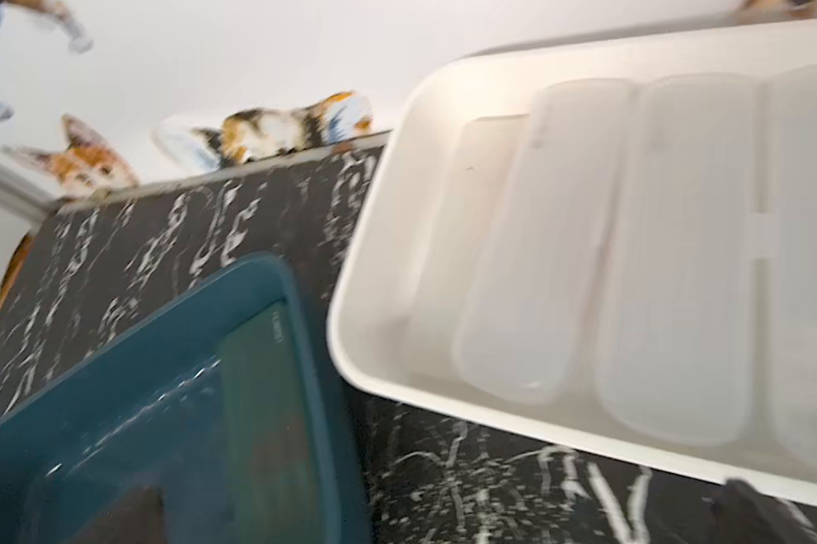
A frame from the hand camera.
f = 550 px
What distance is the white tray @ (383, 241) from the robot's fingertips? 31.4 centimeters.
